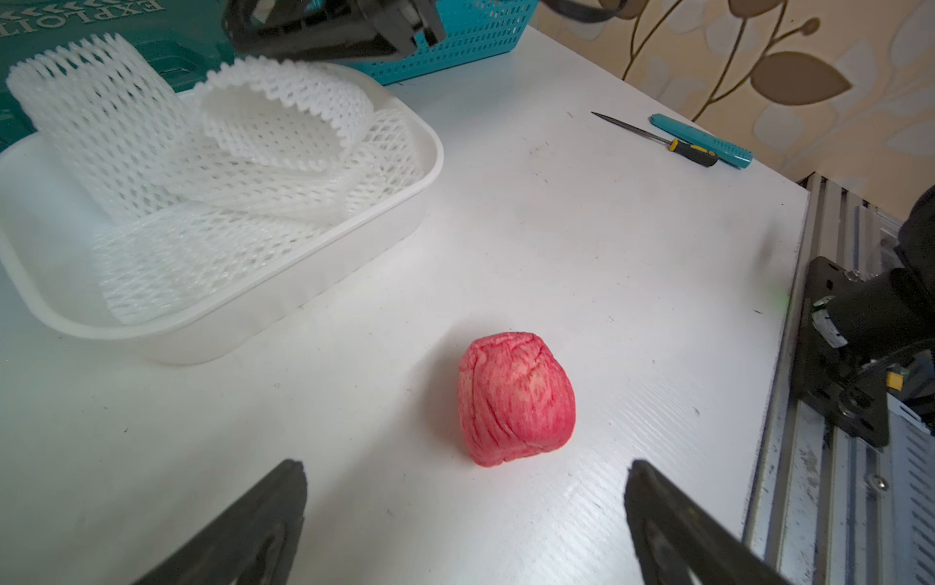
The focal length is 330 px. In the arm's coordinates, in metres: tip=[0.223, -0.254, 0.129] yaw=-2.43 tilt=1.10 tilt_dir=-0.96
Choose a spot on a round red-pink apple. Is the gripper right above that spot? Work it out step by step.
Round red-pink apple: pixel (517, 398)
Going straight down, the gripper lands at: (428, 508)
Error right in the image ≈ 0.036 m
Error up in the image ≈ 0.040 m
Image right, in the arm's axes = (cos(yaw), sin(yaw)) = (cos(-2.43), sin(-2.43)) = (-0.757, -0.653)
Image up, in the arm's axes = (-sin(yaw), cos(yaw)) = (0.653, -0.757)
Move = error right × image right + error up × image up = 0.036 × (-0.757, -0.653) + 0.040 × (0.653, -0.757) = (-0.001, -0.054) m
New position = tip + move = (0.223, -0.254) + (-0.001, -0.054) = (0.222, -0.308) m
Length of the move = √((-0.001)² + (-0.054)²) = 0.054 m
Lined up (within 0.02 m)? 0.054 ≥ 0.02, so no
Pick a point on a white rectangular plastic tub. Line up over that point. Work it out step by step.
White rectangular plastic tub: pixel (325, 283)
Going straight down, the gripper lands at: (428, 508)
Error right in the image ≈ -0.085 m
Error up in the image ≈ 0.128 m
Image right, in the arm's axes = (cos(yaw), sin(yaw)) = (cos(-2.43), sin(-2.43)) = (-0.757, -0.653)
Image up, in the arm's axes = (-sin(yaw), cos(yaw)) = (0.653, -0.757)
Move = error right × image right + error up × image up = -0.085 × (-0.757, -0.653) + 0.128 × (0.653, -0.757) = (0.148, -0.041) m
New position = tip + move = (0.223, -0.254) + (0.148, -0.041) = (0.371, -0.295) m
Length of the move = √(0.148² + (-0.041)²) = 0.154 m
Lined up before the move (within 0.02 m)? 0.154 ≥ 0.02, so no
